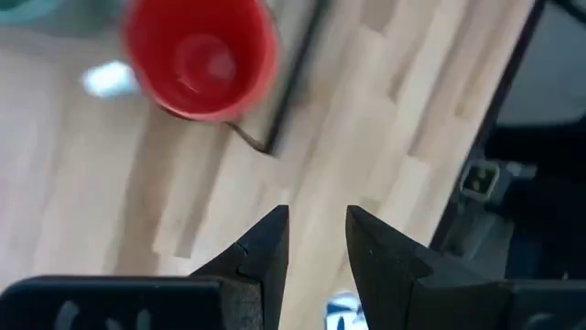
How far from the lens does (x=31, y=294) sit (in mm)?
35

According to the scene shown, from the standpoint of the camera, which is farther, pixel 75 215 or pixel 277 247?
pixel 75 215

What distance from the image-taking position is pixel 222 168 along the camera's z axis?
0.336 metres

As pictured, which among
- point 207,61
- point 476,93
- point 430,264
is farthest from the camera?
point 476,93

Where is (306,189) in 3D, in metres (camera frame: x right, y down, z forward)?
(0.014, 0.027, 0.367)

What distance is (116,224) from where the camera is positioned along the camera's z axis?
31.9 centimetres

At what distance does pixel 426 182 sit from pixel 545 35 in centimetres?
29.9

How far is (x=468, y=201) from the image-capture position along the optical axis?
40.6cm

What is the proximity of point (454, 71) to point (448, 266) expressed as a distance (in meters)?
0.395

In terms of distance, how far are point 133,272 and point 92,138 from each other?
15.4cm

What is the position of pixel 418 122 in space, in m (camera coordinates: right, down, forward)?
(0.162, -0.059, 0.388)

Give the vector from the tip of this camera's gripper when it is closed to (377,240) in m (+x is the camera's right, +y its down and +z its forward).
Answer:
(0.011, 0.000, -0.032)

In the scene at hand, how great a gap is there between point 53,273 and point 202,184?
181 mm

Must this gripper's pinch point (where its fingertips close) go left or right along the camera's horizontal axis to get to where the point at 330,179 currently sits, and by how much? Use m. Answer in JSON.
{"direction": "right", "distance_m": 0.035}

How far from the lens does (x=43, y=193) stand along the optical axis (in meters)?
0.296

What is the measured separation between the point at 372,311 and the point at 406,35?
14.20 inches

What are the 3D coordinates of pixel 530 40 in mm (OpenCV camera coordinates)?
(328, -176, 408)

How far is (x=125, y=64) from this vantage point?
0.291 meters

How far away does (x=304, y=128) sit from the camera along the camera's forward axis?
351 millimetres

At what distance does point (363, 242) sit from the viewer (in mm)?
87

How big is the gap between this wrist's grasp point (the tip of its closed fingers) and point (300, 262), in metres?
0.295

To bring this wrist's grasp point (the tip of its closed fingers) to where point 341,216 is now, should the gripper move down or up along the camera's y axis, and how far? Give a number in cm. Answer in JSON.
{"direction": "down", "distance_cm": 4.5}

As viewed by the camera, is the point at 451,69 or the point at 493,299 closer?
the point at 493,299

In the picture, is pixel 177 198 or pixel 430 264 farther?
pixel 177 198

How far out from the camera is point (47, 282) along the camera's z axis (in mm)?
35

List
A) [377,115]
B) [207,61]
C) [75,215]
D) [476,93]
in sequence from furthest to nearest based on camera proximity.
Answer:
[476,93] > [377,115] > [75,215] > [207,61]

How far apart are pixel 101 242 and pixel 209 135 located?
0.541 feet
